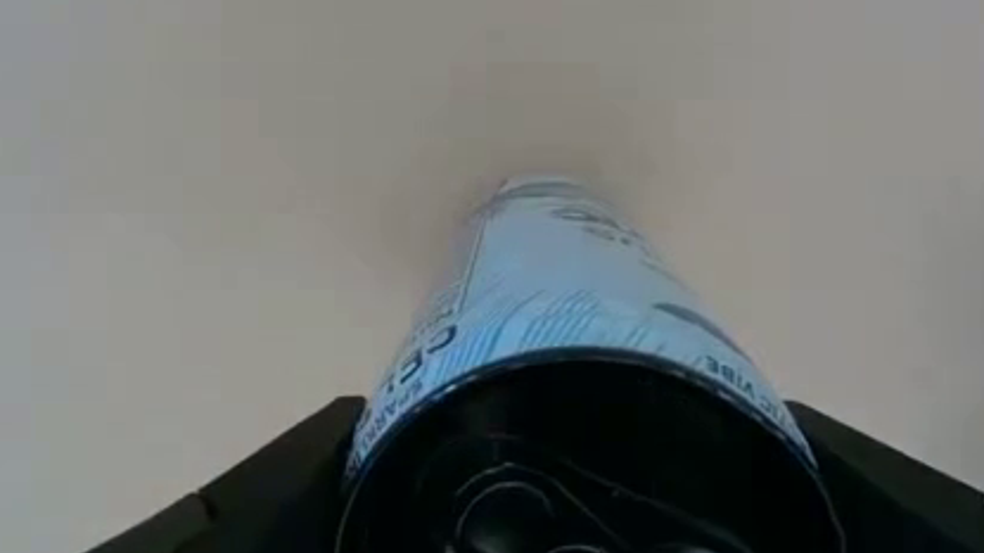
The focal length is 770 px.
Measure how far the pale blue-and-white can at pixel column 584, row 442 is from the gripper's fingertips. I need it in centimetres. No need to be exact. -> ~3 cm
